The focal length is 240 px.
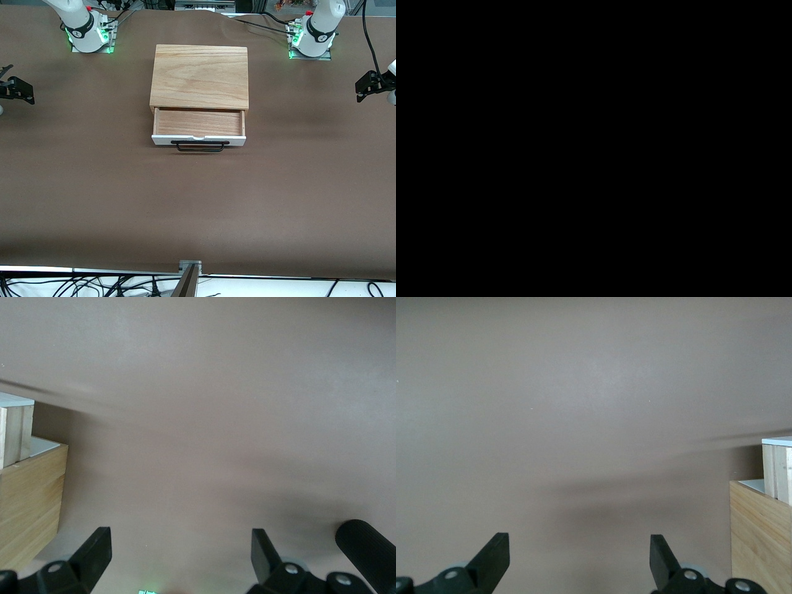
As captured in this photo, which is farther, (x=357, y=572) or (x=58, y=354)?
(x=357, y=572)

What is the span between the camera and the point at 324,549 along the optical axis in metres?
0.624

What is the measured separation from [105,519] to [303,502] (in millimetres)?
506

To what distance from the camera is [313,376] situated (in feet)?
1.701

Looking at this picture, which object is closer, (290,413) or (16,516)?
(16,516)

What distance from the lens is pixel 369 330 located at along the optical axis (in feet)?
1.623

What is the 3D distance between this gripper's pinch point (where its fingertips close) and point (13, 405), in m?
0.390

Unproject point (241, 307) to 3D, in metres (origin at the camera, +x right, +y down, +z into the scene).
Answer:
(0.086, -0.286, 0.488)

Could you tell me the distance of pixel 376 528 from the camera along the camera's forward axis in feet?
1.991

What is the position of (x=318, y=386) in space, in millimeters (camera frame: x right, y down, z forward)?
(261, -132, 523)

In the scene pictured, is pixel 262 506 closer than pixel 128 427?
No

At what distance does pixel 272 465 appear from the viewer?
570mm

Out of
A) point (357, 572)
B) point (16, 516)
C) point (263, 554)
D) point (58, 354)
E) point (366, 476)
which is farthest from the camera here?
point (357, 572)

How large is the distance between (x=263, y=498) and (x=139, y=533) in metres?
0.333

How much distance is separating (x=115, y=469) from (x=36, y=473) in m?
0.159

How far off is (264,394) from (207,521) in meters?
0.341

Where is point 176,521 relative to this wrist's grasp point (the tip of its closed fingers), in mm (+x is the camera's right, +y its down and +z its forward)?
(-48, 133, 448)

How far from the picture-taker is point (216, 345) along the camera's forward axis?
0.507 metres

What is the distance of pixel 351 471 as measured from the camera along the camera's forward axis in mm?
571

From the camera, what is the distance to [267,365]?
51.5 centimetres

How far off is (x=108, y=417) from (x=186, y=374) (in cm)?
20.4

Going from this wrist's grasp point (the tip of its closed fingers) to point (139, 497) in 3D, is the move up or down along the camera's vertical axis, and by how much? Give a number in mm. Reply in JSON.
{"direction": "down", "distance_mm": 67}

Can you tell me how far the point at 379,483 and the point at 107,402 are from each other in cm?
67.8

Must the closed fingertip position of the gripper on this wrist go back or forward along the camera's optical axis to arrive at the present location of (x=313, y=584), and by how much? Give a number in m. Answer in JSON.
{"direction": "back", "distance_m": 0.063}

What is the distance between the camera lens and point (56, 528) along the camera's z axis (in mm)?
617

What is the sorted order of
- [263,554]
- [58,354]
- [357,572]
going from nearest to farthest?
[263,554] < [58,354] < [357,572]

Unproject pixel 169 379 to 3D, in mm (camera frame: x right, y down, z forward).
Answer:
(-67, -148, 526)
